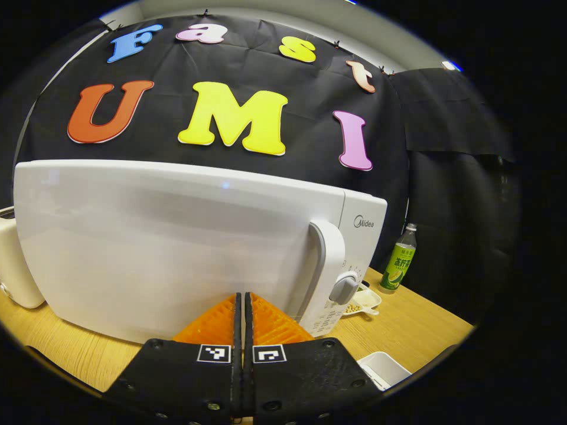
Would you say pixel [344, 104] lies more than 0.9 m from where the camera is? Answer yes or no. No
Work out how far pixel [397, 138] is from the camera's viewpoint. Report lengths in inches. ~29.6 in
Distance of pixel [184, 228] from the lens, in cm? ~10.8 cm
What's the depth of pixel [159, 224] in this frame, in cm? ~10.1 cm
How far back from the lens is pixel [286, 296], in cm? ~15.2 cm
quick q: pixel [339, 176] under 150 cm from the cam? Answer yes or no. Yes
